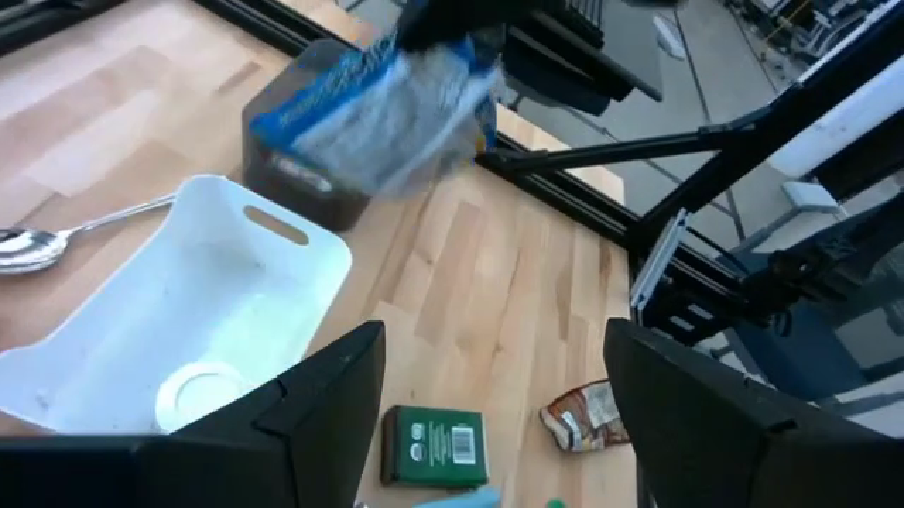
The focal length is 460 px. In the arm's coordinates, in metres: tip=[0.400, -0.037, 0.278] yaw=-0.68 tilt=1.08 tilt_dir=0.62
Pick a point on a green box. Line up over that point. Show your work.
Green box: at (434, 445)
Where the gripper would land: below the picture
Error right in the picture ≈ 0.100 m
Error up in the picture ≈ 0.055 m
Picture right, in the arm's axes = (cos(yaw), sin(yaw)) = (cos(-0.68), sin(-0.68)) = (0.778, -0.629)
Picture up, in the arm's axes = (-sin(yaw), cos(yaw)) = (0.629, 0.778)
Move = error right × picture right + error up × picture up = 0.100 × (0.778, -0.629) + 0.055 × (0.629, 0.778) = (0.112, -0.020) m
Target = tip + move = (0.400, -0.037) + (0.112, -0.020) = (0.512, -0.057) m
Length of the move = √(0.112² + (-0.020)²) = 0.114 m
Lined up to begin with (within 0.02 m)? 0.114 ≥ 0.02, so no
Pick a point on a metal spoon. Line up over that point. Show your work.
Metal spoon: at (33, 247)
Where the gripper would land: below the picture
Error right in the picture ≈ -0.213 m
Error up in the picture ≈ 0.154 m
Picture right, in the arm's axes = (cos(yaw), sin(yaw)) = (cos(-0.68), sin(-0.68)) = (0.778, -0.629)
Picture up, in the arm's axes = (-sin(yaw), cos(yaw)) = (0.629, 0.778)
Move = error right × picture right + error up × picture up = -0.213 × (0.778, -0.629) + 0.154 × (0.629, 0.778) = (-0.069, 0.254) m
Target = tip + move = (0.400, -0.037) + (-0.069, 0.254) = (0.331, 0.217) m
Length of the move = √((-0.069)² + 0.254²) = 0.263 m
Lined up to begin with (within 0.02 m)? 0.263 ≥ 0.02, so no
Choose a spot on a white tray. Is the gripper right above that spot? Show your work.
White tray: at (218, 297)
Where the gripper would land: below the picture
Error right in the picture ≈ -0.089 m
Error up in the picture ≈ 0.156 m
Picture right, in the arm's axes = (cos(yaw), sin(yaw)) = (cos(-0.68), sin(-0.68)) = (0.778, -0.629)
Picture up, in the arm's axes = (-sin(yaw), cos(yaw)) = (0.629, 0.778)
Move = error right × picture right + error up × picture up = -0.089 × (0.778, -0.629) + 0.156 × (0.629, 0.778) = (0.029, 0.177) m
Target = tip + move = (0.400, -0.037) + (0.029, 0.177) = (0.429, 0.140) m
Length of the move = √(0.029² + 0.177²) = 0.179 m
Lined up (within 0.02 m)? 0.179 ≥ 0.02, so no
